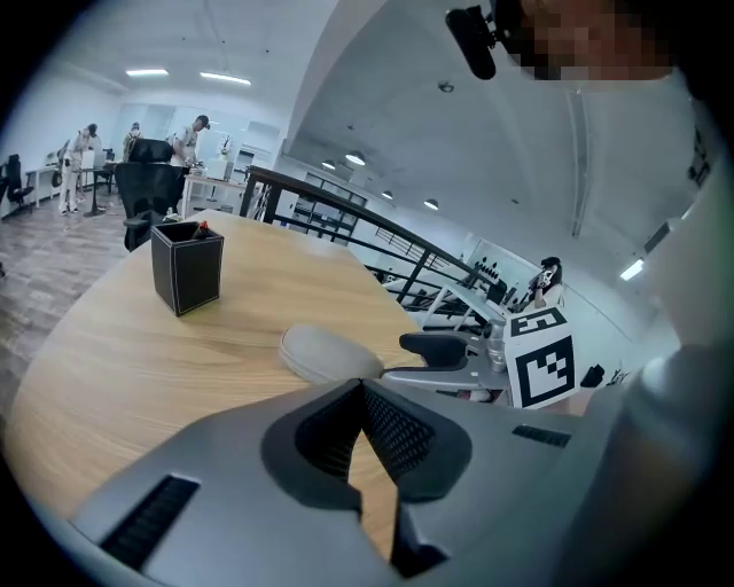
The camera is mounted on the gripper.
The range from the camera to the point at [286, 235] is 0.767 metres.
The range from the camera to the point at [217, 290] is 0.255 metres.
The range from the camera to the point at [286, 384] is 0.205 metres.
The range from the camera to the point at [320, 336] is 0.242 metres.
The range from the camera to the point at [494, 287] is 2.650 metres.
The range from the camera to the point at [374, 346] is 0.360 metres.
